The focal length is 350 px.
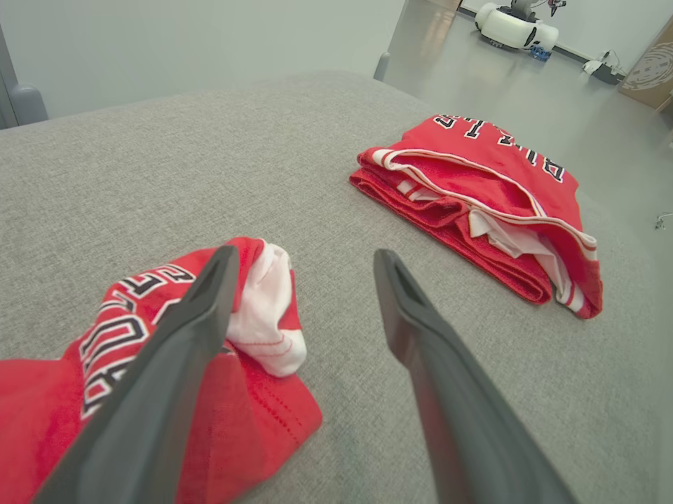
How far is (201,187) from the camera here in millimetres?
218

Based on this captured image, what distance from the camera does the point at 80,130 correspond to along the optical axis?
0.228 m

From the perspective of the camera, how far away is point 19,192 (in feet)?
0.562

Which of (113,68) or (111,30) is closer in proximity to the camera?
(111,30)

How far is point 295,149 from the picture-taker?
0.285 m

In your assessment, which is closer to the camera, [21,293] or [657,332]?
[21,293]

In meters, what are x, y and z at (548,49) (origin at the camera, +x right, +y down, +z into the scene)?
(1.524, -1.464, 2.531)

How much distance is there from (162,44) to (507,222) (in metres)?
0.654

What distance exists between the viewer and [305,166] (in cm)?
27.0

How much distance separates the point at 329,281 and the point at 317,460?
0.091 m

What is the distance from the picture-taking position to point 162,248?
175 millimetres

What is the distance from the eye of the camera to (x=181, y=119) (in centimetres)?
27.6

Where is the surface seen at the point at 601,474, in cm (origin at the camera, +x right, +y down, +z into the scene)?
(13.9, 11.7, 19.1)

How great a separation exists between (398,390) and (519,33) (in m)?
3.044

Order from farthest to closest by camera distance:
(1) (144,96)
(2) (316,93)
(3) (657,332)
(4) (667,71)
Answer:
(4) (667,71), (1) (144,96), (2) (316,93), (3) (657,332)

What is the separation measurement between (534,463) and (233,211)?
7.57 inches

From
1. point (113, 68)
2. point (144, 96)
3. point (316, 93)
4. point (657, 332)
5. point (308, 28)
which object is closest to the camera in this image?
point (657, 332)

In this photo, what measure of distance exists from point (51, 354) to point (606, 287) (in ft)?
1.259

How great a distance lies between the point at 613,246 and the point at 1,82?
2.661 feet

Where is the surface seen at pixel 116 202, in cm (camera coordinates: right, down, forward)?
(-13.0, -2.9, 18.7)

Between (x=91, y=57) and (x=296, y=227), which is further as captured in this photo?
(x=91, y=57)

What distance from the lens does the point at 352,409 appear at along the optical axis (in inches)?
6.12

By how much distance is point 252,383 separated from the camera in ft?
0.430
